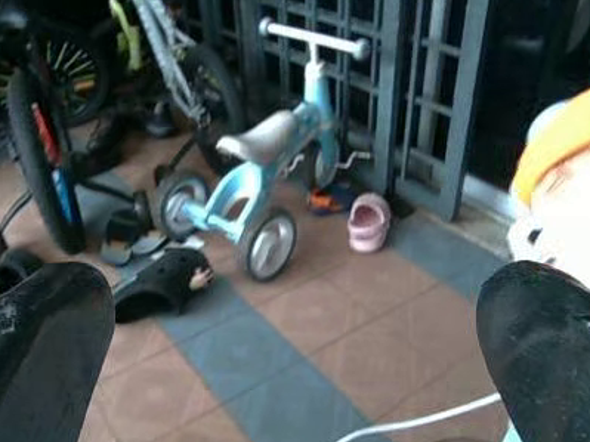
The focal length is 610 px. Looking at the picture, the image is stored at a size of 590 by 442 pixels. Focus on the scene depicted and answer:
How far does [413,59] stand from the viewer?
1358 mm

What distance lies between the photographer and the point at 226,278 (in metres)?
1.313

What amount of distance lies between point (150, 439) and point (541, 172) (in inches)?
31.09

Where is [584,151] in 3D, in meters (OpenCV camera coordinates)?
(0.198, -0.047, 0.426)

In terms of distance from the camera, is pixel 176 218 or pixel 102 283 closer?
pixel 102 283

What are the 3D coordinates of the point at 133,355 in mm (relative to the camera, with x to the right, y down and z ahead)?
(-312, 260, 1136)

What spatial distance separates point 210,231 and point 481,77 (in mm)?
686

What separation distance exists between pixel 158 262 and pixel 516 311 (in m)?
1.178

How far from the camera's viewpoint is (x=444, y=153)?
1420mm

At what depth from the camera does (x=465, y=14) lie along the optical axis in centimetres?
128.3

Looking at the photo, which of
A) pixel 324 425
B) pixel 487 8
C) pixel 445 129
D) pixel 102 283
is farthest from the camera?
pixel 445 129

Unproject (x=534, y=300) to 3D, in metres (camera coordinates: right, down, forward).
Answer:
(0.034, 0.012, 0.088)

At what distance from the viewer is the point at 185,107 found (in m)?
1.619

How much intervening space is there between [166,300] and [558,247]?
995 mm

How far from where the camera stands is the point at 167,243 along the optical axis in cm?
141.0

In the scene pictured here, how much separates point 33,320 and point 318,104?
1.381 meters

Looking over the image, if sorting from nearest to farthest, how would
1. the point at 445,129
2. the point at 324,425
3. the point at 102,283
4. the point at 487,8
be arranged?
1. the point at 102,283
2. the point at 324,425
3. the point at 487,8
4. the point at 445,129

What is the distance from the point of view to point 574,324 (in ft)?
0.254

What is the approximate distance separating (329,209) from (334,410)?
0.569m

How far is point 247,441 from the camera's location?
97.6 centimetres

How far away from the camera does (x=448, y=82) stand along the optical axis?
1.357m

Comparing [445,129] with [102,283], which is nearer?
[102,283]

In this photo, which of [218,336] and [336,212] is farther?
[336,212]
